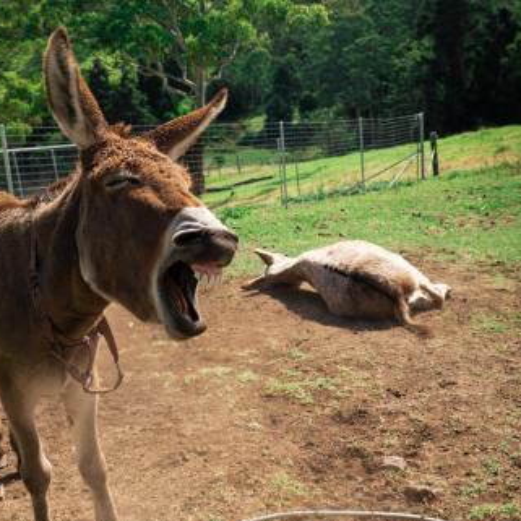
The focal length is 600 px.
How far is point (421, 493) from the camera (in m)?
3.52
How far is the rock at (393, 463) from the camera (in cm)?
382.8
